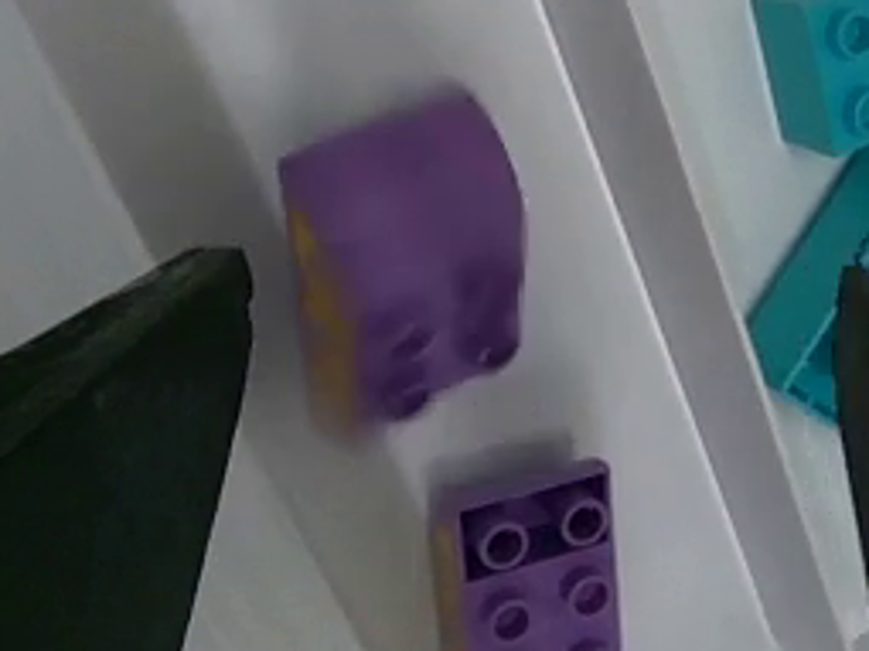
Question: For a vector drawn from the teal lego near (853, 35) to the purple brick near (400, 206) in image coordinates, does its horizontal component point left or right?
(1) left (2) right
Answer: (1) left

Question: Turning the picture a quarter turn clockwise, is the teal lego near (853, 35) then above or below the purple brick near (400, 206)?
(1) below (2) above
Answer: (1) below

